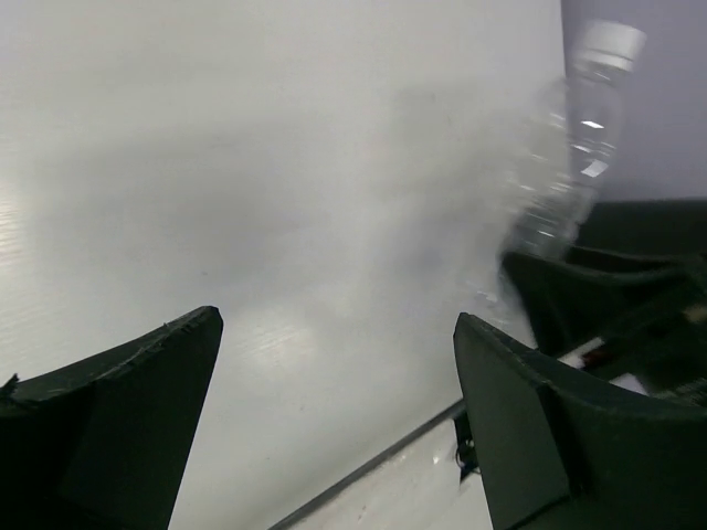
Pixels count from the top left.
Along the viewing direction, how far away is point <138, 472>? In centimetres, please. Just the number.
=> 9.6
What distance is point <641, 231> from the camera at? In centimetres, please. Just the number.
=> 46.9
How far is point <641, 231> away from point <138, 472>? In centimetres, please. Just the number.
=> 52.7
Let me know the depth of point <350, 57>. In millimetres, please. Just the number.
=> 434
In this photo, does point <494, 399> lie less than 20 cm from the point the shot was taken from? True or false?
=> true
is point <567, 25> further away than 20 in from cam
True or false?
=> true
